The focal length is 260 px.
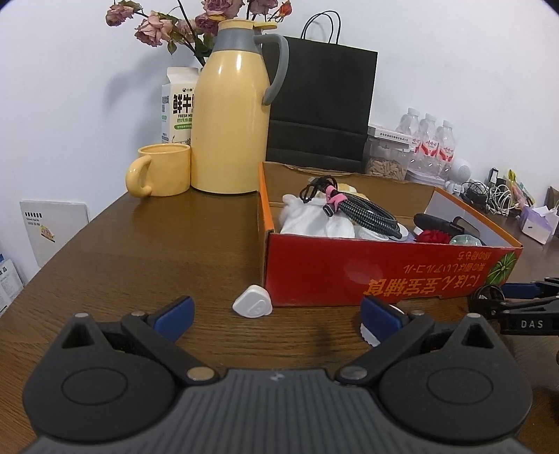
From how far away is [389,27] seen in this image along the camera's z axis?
0.491 metres

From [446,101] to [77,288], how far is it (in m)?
0.911

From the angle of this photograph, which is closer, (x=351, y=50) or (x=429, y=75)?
(x=351, y=50)

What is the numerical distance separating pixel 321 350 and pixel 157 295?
14.4cm

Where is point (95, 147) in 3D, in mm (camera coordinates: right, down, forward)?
(-554, -259, 619)

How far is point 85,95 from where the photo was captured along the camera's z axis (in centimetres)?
54.0

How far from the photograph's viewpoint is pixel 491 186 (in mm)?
649

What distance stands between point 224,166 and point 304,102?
0.244 metres

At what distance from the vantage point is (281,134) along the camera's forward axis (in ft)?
1.758

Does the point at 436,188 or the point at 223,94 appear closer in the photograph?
the point at 223,94

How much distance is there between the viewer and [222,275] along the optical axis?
9.68 inches

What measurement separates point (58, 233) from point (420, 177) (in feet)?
3.916

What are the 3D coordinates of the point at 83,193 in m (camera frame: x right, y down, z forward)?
(-0.643, -0.130, 0.682)

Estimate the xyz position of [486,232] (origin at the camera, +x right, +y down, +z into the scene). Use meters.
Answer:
(0.304, -0.002, 0.290)

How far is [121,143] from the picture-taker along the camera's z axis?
0.623 m

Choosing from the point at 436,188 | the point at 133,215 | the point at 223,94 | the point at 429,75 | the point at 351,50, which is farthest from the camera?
the point at 429,75

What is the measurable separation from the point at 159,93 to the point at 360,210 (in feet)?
2.036

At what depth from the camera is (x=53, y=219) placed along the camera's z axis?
2.306ft

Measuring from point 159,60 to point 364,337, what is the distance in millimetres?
742

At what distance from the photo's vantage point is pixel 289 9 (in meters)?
0.326

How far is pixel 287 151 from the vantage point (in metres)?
0.550

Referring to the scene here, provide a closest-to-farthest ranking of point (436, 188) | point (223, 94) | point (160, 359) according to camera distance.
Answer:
point (160, 359) → point (223, 94) → point (436, 188)

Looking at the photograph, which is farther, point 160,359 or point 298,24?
point 298,24
